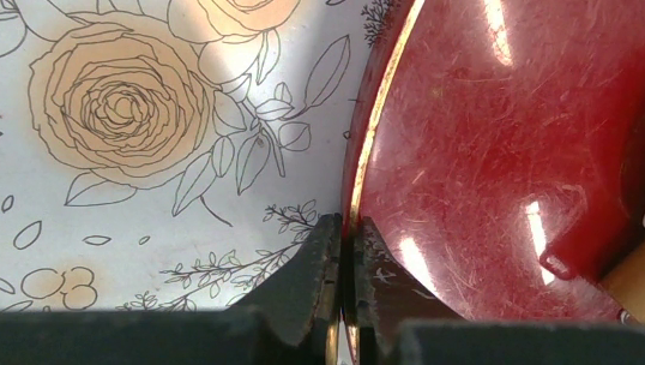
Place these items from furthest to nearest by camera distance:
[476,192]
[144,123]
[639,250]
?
[639,250] → [476,192] → [144,123]

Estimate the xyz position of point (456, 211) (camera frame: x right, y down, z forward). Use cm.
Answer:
(4.1, 0.9, 15.5)

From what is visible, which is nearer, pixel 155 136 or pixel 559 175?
pixel 155 136

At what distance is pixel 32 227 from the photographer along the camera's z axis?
12.8 centimetres

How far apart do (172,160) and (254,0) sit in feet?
0.145

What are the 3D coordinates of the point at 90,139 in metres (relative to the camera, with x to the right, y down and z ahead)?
(-0.054, -0.010, 0.123)

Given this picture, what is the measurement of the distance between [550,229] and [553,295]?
0.105 feet

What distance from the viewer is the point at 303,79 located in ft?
0.433

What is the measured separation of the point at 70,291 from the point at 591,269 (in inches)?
6.91

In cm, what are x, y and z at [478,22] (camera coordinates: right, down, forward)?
(4.1, -4.2, 13.0)

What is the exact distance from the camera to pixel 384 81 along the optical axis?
113 millimetres

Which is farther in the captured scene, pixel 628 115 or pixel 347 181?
pixel 628 115

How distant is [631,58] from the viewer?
152 mm

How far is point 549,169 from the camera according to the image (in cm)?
16.1

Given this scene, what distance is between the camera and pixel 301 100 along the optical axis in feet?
0.441

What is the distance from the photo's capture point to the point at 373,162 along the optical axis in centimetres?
13.8

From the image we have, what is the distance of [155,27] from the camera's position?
0.379ft

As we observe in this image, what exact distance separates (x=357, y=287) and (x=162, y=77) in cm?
6.8

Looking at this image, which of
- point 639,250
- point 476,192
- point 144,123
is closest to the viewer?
point 144,123

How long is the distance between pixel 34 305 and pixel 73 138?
0.047 meters

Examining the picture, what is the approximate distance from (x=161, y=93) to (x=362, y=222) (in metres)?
0.058

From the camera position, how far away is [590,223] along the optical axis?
7.03 inches

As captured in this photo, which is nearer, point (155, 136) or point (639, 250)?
point (155, 136)
